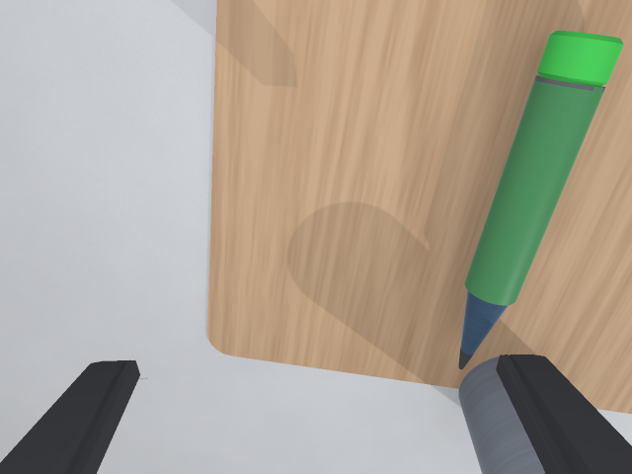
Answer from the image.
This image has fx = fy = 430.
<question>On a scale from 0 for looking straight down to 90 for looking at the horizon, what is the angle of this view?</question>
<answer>27°</answer>
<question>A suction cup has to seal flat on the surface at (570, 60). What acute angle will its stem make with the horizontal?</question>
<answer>52°</answer>
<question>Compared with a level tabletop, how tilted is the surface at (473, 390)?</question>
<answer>90°</answer>
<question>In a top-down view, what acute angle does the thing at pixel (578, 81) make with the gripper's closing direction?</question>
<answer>82°</answer>
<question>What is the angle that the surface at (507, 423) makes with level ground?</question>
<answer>90°</answer>
